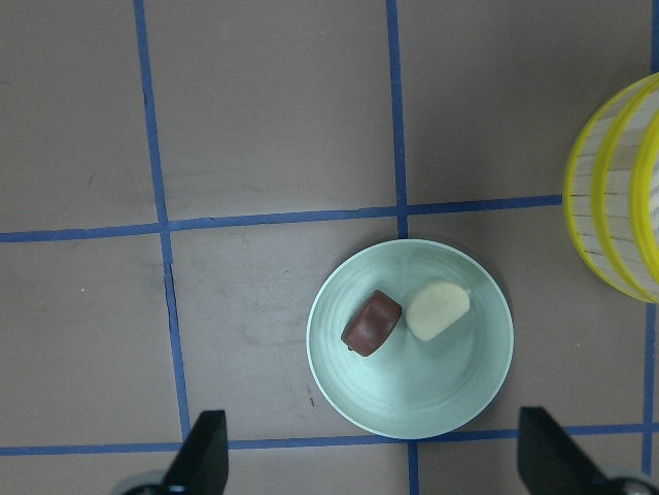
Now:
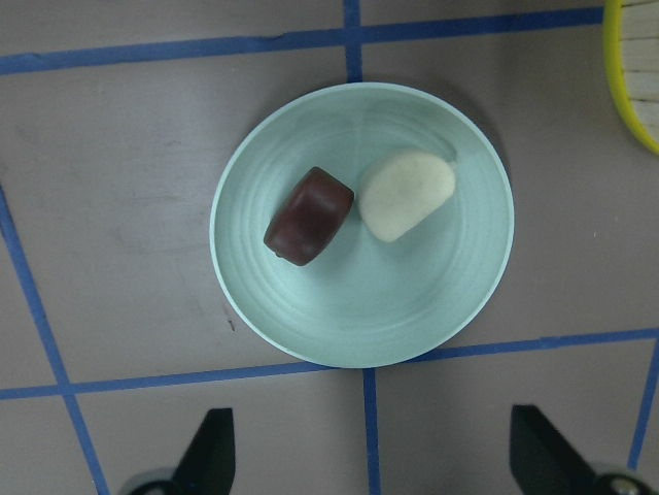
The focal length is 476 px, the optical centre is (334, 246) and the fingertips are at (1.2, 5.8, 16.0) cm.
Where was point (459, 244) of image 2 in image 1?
[476, 347]
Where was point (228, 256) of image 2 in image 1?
[316, 348]
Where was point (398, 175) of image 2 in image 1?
[431, 296]
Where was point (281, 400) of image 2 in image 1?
[345, 467]
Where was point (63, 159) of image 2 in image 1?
[216, 280]
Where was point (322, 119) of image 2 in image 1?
[382, 259]
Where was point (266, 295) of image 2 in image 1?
[339, 379]
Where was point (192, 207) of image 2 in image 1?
[294, 314]
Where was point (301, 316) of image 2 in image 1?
[363, 397]
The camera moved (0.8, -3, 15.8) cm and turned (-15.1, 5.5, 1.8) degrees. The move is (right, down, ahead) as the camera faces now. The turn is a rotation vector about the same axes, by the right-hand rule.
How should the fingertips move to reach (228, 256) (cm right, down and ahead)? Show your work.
In image 1: (316, 348)
Lens distortion: small
Corrected for the turn = (316, 348) rotated by (15.1, -5.5, -1.8) degrees = (272, 222)
Shift in x = 272 - 228 = 44 px
Pixels from centre = 272 - 334 = -62 px
Depth = (focal length * move right - pixels from centre * move ahead) / shift = (476 * 0.8 - (-62) * 15.8) / 44 = (380.8 - (-979.6)) / 44 = 1360.4 / 44 = 30.9 cm
Right of the camera = (x - centre x) * depth / focal length = (228 - 334) * 30.9 / 476 = -6.9 cm
Down from the camera = (y - centre y) * depth / focal length = (256 - 246) * 30.9 / 476 = 0.6 cm
Offset = (right, down, depth) - fingertips = (-6.9, 0.6, 30.9) - (1.2, 5.8, 16.0) = (-8.1, -5.2, 14.9) cm
Between the fingers? no
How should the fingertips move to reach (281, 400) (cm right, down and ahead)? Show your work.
In image 1: (345, 467)
Lens distortion: small
Corrected for the turn = (345, 467) rotated by (15.1, -5.5, -1.8) degrees = (304, 329)
Shift in y = 329 - 400 = -71 px
Pixels from centre = 329 - 246 = 83 px
Depth = (focal length * move down - pixels from centre * move ahead) / shift = (476 * (-3) - 83 * 15.8) / (-71) = (-1428 - 1311.4) / (-71) = -2739.4 / (-71) = 38.6 cm
Right of the camera = (x - centre x) * depth / focal length = (281 - 334) * 38.6 / 476 = -4.3 cm
Down from the camera = (y - centre y) * depth / focal length = (400 - 246) * 38.6 / 476 = 12.5 cm
Offset = (right, down, depth) - fingertips = (-4.3, 12.5, 38.6) - (1.2, 5.8, 16.0) = (-5.5, 6.7, 22.6) cm
Between the fingers? no
